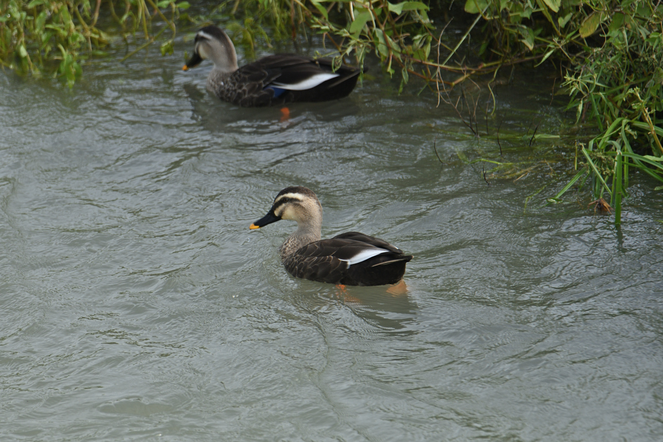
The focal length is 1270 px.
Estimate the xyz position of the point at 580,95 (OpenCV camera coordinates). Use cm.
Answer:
(282, -142, 1437)

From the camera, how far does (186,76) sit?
1856cm

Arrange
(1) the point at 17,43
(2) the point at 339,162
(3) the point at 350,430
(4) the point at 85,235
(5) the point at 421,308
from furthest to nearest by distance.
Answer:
(1) the point at 17,43 > (2) the point at 339,162 > (4) the point at 85,235 > (5) the point at 421,308 > (3) the point at 350,430

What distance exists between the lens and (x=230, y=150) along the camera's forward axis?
46.7 feet

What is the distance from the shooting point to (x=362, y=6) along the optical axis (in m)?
11.7

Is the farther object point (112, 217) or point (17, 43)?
point (17, 43)

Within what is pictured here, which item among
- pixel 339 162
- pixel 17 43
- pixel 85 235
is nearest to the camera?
pixel 85 235

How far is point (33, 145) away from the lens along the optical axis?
14.5 meters

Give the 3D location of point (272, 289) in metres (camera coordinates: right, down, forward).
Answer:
(-0.45, 0.53, 9.73)

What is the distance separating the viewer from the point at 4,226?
37.7 feet

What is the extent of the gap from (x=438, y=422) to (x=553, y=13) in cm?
911

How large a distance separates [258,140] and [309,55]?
4.52m

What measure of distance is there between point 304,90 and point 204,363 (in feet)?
28.4

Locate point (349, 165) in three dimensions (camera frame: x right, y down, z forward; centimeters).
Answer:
(19, -57, 1322)

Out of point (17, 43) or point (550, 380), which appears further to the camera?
point (17, 43)

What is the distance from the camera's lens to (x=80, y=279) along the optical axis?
32.7 ft

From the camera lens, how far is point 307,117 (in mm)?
15914

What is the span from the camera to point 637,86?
10.9 metres

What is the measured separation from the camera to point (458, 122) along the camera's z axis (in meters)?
14.5

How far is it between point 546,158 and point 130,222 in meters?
4.10

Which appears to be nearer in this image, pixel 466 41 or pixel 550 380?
pixel 550 380

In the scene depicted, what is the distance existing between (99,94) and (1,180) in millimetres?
4076

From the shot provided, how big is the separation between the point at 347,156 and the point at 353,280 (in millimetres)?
4265
